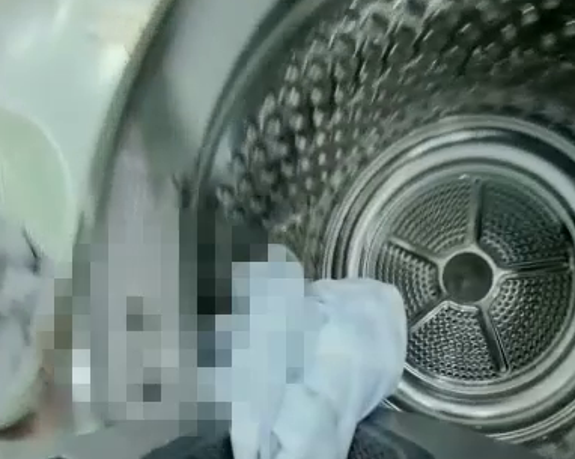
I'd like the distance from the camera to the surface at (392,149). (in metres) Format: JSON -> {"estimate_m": 0.435}
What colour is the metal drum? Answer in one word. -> Silver
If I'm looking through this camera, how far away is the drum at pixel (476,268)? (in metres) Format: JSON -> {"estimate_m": 0.325}
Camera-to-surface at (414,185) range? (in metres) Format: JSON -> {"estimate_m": 0.432}
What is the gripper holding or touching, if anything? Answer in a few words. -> A pale piece of cloth
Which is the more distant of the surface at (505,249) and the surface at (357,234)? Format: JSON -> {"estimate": "surface at (357,234)"}
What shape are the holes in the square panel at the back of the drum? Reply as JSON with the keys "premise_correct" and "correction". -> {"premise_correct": false, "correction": "The panel at the back of the drum is round, not square."}
